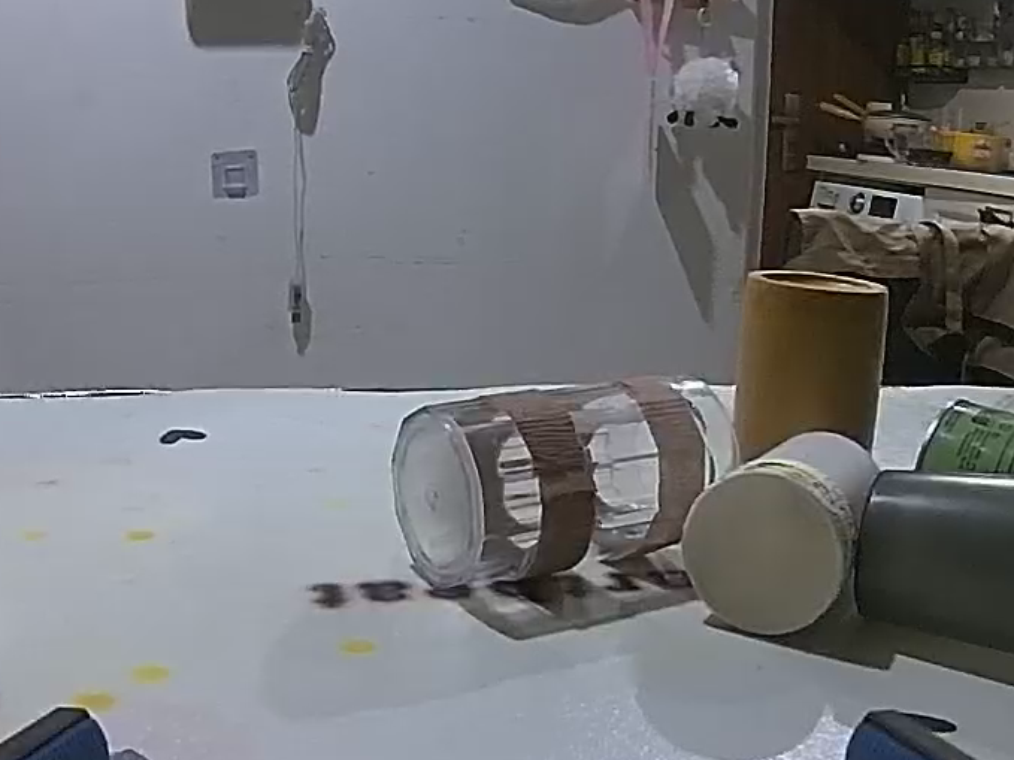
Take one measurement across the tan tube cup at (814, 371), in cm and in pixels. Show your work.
Real size ≈ 7.0 cm
Edges: (737, 367), (880, 376)
Size in the image = √((880 − 737)² + (376 − 367)²) = 143 px
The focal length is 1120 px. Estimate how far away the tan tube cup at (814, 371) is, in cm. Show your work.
Distance = focal length × real size / size in the image = 1120 × 7.0 / 143 = 54.8 cm
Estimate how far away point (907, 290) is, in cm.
147.3
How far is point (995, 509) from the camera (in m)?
0.387
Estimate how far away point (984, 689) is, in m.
0.378
